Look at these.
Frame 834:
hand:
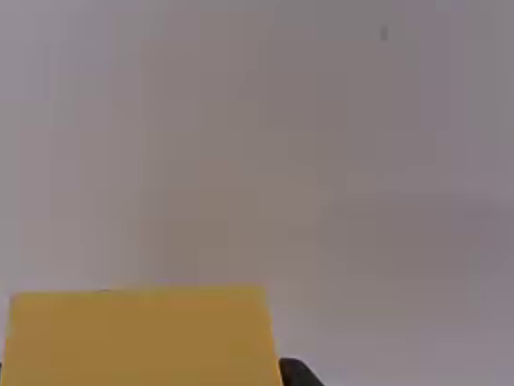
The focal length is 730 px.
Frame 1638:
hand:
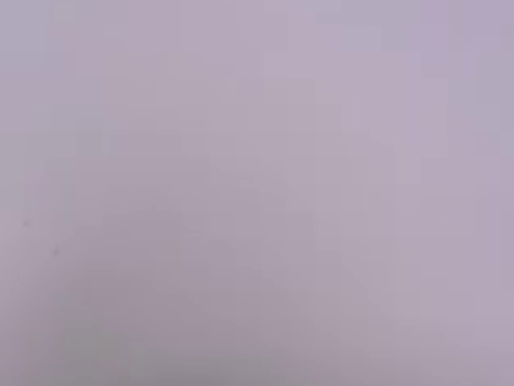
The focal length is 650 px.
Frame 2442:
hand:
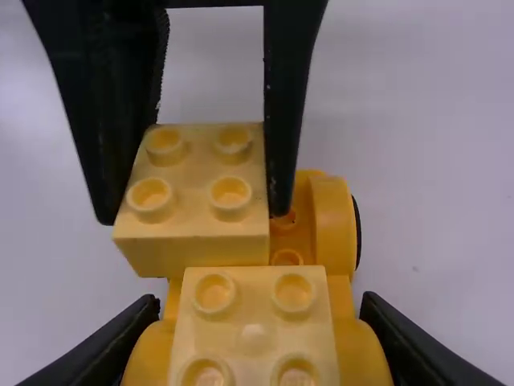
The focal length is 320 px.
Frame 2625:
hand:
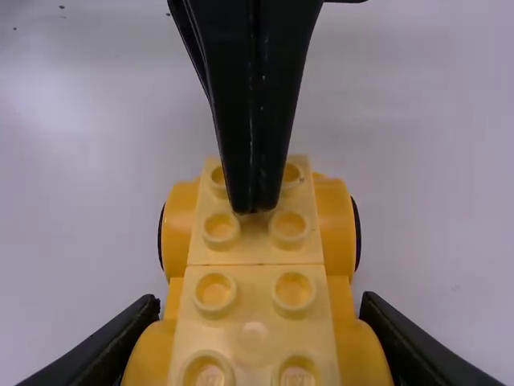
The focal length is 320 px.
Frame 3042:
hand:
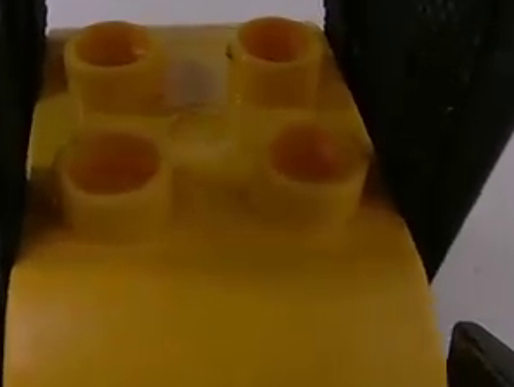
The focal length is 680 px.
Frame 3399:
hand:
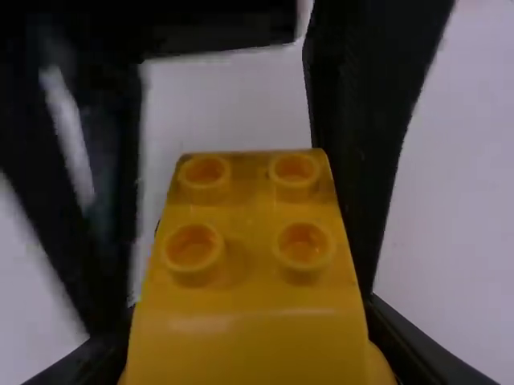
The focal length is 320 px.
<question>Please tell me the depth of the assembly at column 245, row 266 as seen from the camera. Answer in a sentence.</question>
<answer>Measured from the camera, the assembly at column 245, row 266 is 6.2 centimeters away.</answer>
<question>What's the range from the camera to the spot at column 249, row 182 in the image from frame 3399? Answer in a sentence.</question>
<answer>The distance from the camera to the spot at column 249, row 182 in the image from frame 3399 is 7.7 centimeters.</answer>
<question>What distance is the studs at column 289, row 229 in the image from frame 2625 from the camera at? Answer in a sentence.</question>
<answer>Measured from the camera, the studs at column 289, row 229 in the image from frame 2625 is 7.8 centimeters away.</answer>
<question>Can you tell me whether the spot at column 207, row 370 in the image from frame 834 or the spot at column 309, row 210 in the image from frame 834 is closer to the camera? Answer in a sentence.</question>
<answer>Out of the spot at column 207, row 370 in the image from frame 834 and the spot at column 309, row 210 in the image from frame 834, closest to the camera is the spot at column 207, row 370 in the image from frame 834.</answer>
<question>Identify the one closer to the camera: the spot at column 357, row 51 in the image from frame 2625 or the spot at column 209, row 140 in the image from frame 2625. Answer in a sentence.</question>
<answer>Of the spot at column 357, row 51 in the image from frame 2625 and the spot at column 209, row 140 in the image from frame 2625, the one in front from the camera's view is the spot at column 209, row 140 in the image from frame 2625.</answer>
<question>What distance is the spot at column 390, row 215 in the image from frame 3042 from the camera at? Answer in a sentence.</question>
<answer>The image puts the spot at column 390, row 215 in the image from frame 3042 at a depth of 6.0 centimeters.</answer>
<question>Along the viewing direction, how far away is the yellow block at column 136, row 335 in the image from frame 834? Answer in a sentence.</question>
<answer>The camera sees the yellow block at column 136, row 335 in the image from frame 834 at a depth of 8.5 centimeters.</answer>
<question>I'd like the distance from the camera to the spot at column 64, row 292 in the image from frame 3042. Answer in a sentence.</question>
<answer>Along the camera's viewing axis, the spot at column 64, row 292 in the image from frame 3042 is 5.4 centimeters out.</answer>
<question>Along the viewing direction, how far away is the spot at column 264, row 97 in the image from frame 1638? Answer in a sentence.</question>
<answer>The distance from the camera to the spot at column 264, row 97 in the image from frame 1638 comes out to 17.4 centimeters.</answer>
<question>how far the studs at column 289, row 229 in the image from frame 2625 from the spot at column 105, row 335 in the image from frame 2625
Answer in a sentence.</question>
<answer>The distance separating the studs at column 289, row 229 in the image from frame 2625 and the spot at column 105, row 335 in the image from frame 2625 is roughly 4.8 centimeters.</answer>
